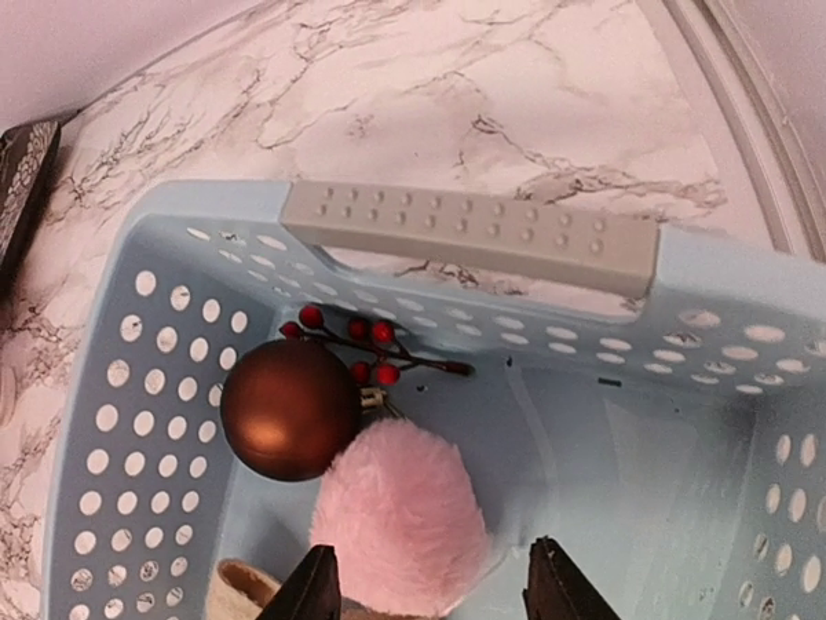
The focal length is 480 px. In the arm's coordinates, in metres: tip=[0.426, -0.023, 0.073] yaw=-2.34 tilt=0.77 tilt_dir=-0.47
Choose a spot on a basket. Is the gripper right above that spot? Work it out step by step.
Basket: pixel (693, 444)
Where the gripper would land: (461, 546)
Gap right in the image ≈ 0.073 m
Gap up in the image ≈ 0.024 m
Image right, in the arm's axes = (cos(yaw), sin(yaw)) = (cos(-2.34), sin(-2.34)) = (-0.696, -0.718)
Image up, in the arm's axes = (-sin(yaw), cos(yaw)) = (0.718, -0.696)
Move = gap right × image right + gap up × image up = 0.073 × (-0.696, -0.718) + 0.024 × (0.718, -0.696) = (-0.034, -0.069) m
Target = tip + move = (0.426, -0.023) + (-0.034, -0.069) = (0.392, -0.092) m
Distance to move = √((-0.034)² + (-0.069)²) = 0.077 m
Lined up (within 0.02 m)? 0.077 ≥ 0.02, so no
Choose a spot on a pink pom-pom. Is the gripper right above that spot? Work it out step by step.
Pink pom-pom: pixel (399, 515)
Where the gripper would land: (461, 546)
Gap right in the image ≈ -0.012 m
Gap up in the image ≈ 0.009 m
Image right, in the arm's axes = (cos(yaw), sin(yaw)) = (cos(-2.34), sin(-2.34)) = (-0.696, -0.718)
Image up, in the arm's axes = (-sin(yaw), cos(yaw)) = (0.718, -0.696)
Move = gap right × image right + gap up × image up = -0.012 × (-0.696, -0.718) + 0.009 × (0.718, -0.696) = (0.015, 0.002) m
Target = tip + move = (0.426, -0.023) + (0.015, 0.002) = (0.441, -0.021) m
Distance to move = √(0.015² + 0.002²) = 0.015 m
Lined up (within 0.02 m)? 0.015 < 0.02, so yes
